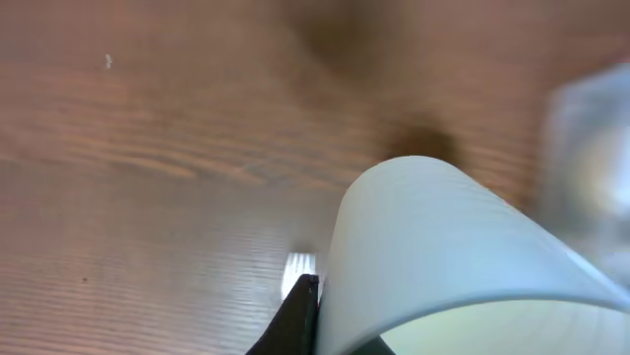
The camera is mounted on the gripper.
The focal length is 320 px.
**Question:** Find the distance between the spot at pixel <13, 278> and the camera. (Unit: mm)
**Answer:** 288 millimeters.

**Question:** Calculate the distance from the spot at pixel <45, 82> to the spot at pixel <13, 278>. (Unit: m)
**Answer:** Around 0.180 meters.

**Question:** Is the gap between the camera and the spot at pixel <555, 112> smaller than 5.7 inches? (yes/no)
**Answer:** No

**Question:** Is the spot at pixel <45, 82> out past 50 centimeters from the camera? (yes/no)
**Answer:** No

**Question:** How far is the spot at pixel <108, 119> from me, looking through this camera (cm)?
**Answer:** 28.8 centimeters or so.

